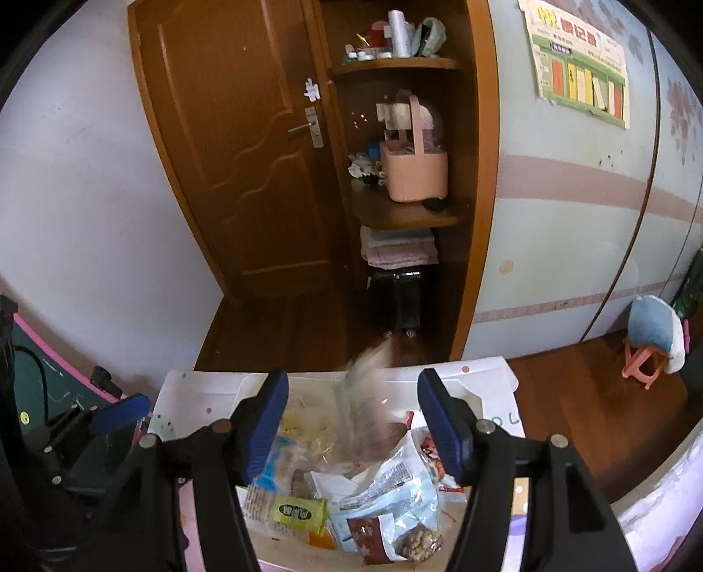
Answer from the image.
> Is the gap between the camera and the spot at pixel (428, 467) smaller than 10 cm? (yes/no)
no
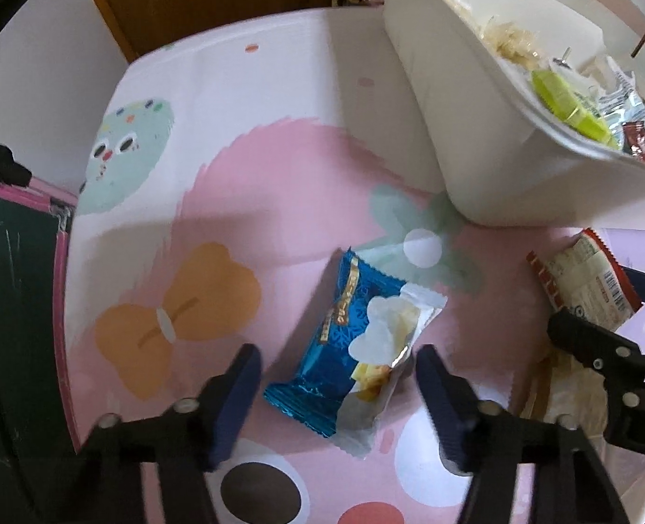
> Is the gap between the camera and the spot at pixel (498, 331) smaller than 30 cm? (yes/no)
yes
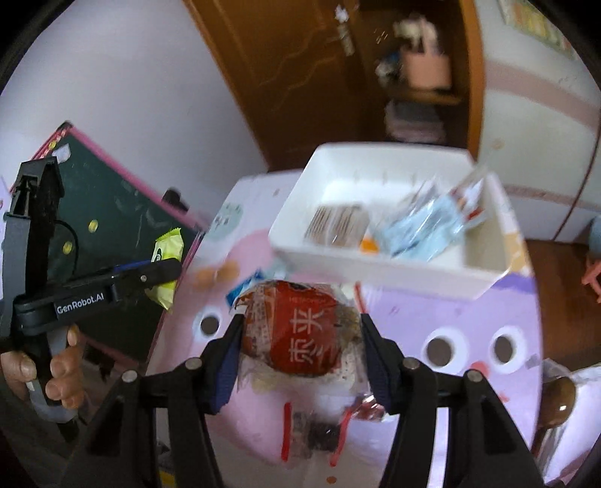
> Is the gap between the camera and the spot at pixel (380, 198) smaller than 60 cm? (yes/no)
yes
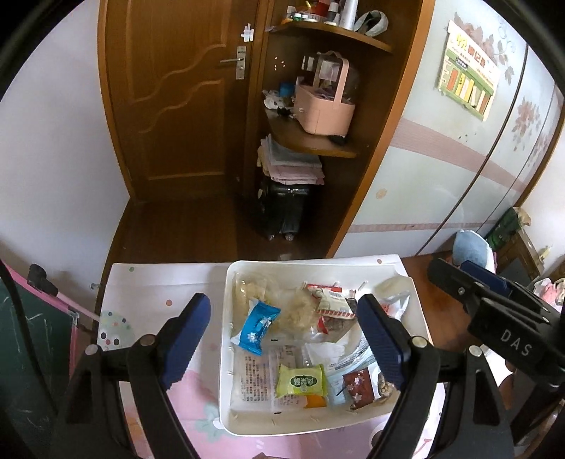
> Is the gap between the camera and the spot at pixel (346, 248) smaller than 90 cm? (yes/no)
no
